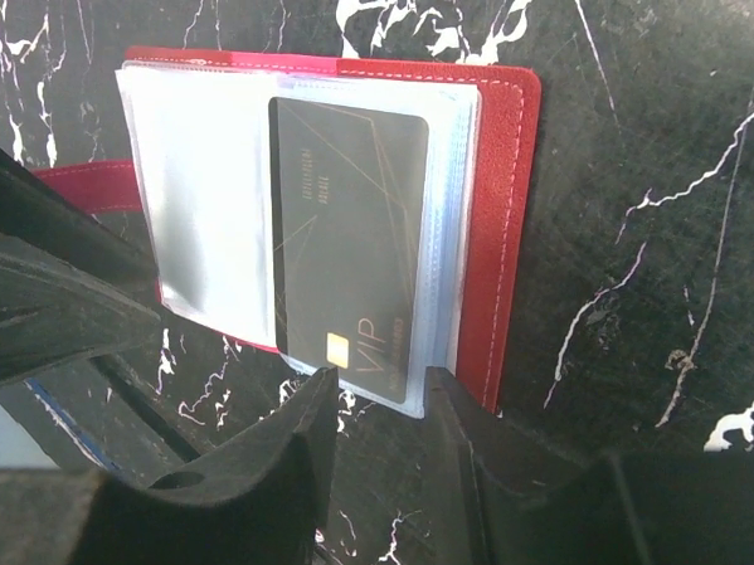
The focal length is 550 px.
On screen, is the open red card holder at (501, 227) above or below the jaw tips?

Above.

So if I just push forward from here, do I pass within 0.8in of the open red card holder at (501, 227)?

Nope.

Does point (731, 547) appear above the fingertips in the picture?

Nope.

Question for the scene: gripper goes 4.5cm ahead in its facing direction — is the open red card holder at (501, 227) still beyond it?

Nope.

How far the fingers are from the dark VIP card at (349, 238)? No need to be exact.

4cm.

